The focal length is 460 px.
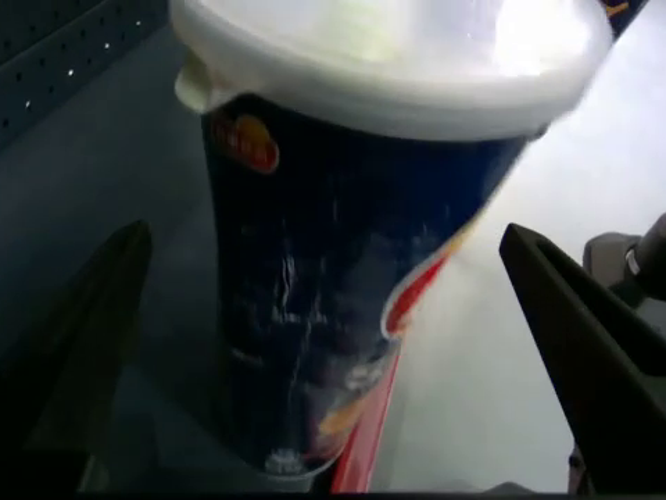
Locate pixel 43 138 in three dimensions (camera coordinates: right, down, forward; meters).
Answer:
(-0.224, -0.086, 0.333)

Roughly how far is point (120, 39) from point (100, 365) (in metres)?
0.427

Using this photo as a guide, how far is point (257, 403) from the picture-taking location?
0.155 m

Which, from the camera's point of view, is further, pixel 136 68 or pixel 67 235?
pixel 136 68

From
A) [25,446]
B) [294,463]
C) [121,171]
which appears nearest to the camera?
[25,446]

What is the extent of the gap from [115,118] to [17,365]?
33.9 cm

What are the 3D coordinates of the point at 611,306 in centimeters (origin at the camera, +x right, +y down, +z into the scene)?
(5.6, 1.1, 9.7)

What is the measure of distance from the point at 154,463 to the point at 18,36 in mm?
308

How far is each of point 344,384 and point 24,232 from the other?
246 mm

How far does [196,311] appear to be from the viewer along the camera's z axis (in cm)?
26.0

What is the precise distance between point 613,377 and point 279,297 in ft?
0.225

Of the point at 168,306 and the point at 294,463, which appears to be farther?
the point at 168,306

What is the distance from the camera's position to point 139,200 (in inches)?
12.04

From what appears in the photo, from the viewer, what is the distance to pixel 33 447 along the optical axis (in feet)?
0.208

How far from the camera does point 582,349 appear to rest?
0.311 ft

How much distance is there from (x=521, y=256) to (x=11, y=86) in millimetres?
363

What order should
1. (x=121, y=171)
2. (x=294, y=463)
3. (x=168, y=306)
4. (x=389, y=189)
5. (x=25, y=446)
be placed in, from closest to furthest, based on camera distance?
(x=25, y=446) < (x=389, y=189) < (x=294, y=463) < (x=168, y=306) < (x=121, y=171)

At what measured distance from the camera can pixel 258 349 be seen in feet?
0.423

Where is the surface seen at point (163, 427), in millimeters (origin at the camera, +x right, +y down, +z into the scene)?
(-85, 88, 217)

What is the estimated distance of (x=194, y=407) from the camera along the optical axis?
0.741 ft

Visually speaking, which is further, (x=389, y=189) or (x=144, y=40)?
(x=144, y=40)

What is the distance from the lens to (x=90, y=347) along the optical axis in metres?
0.084

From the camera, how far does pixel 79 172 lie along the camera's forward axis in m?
0.314
